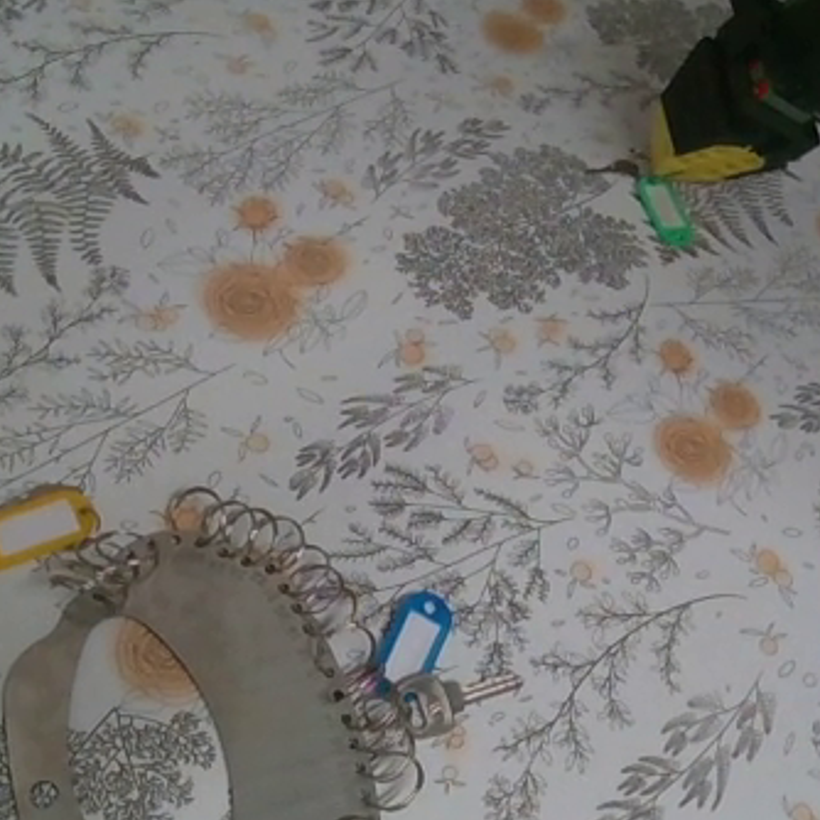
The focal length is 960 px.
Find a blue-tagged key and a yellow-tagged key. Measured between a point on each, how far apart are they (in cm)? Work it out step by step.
Blue-tagged key: at (421, 619), depth ≈ 38.2 cm
Yellow-tagged key: at (57, 519), depth ≈ 36.6 cm
Offset in the image plane ≈ 14.5 cm
Depth offset = 38.2 - 36.6 = 1.6 cm
Straight-line distance = √(offset in the image plane² + depth offset²) = √(14.5² + 1.6²) = 14.6 cm
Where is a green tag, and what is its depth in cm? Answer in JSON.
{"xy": [661, 200], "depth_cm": 54.1}
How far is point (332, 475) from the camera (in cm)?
40.7
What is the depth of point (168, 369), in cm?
41.2
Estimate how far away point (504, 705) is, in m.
0.38
